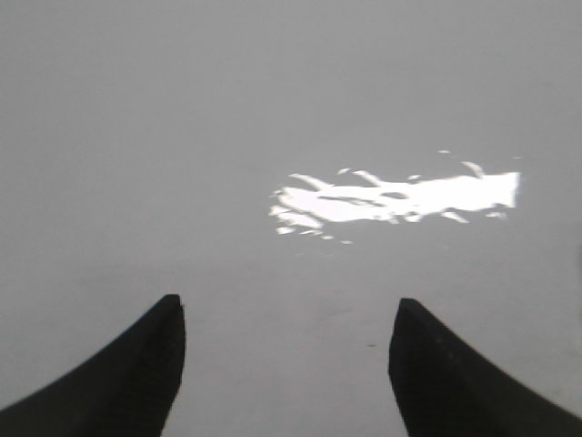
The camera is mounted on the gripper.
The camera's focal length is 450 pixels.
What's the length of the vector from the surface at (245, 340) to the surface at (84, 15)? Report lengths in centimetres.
19.1 cm

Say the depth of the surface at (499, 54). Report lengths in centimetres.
25.1 cm

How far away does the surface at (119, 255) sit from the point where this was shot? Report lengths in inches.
7.9 in

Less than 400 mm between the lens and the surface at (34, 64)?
yes

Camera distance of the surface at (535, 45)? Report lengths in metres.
0.254 m

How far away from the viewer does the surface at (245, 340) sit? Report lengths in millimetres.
191 mm

